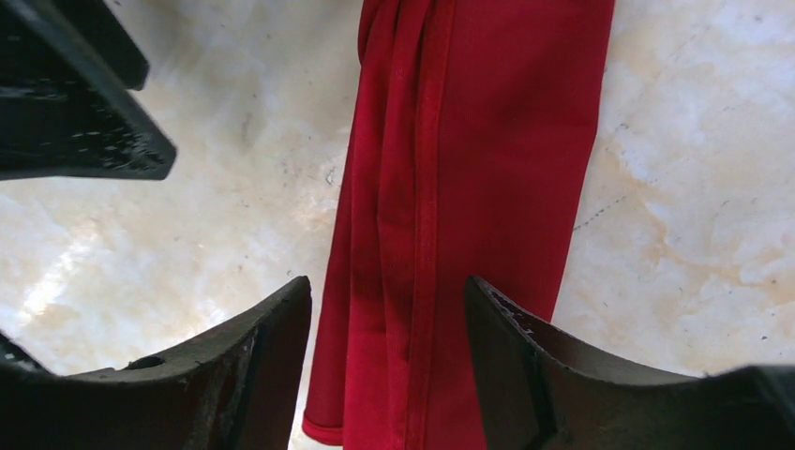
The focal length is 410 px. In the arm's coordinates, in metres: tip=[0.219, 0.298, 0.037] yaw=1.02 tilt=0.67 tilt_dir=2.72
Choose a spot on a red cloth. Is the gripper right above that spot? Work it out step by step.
Red cloth: pixel (475, 114)
Going straight down, the gripper lands at: (388, 279)
Error right in the image ≈ 0.031 m
Error up in the image ≈ 0.061 m
Image right, in the arm's axes = (cos(yaw), sin(yaw)) = (cos(1.02), sin(1.02)) = (0.523, 0.852)
Image up, in the arm's axes = (-sin(yaw), cos(yaw)) = (-0.852, 0.523)
Move = error right × image right + error up × image up = 0.031 × (0.523, 0.852) + 0.061 × (-0.852, 0.523) = (-0.036, 0.058) m
New position = tip + move = (0.219, 0.298) + (-0.036, 0.058) = (0.183, 0.356) m
Length of the move = √((-0.036)² + 0.058²) = 0.068 m
Lined up (within 0.02 m)? 0.068 ≥ 0.02, so no
